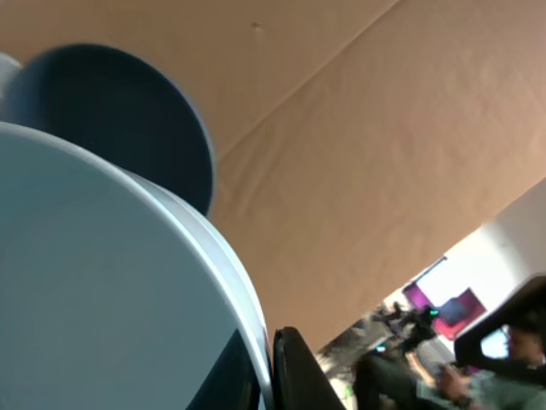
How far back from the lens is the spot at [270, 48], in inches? 26.0 in
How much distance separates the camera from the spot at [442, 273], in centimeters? 261.9 cm
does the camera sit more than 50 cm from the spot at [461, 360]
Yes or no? no
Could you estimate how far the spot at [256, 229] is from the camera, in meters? 0.751 m
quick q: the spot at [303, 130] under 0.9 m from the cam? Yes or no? yes
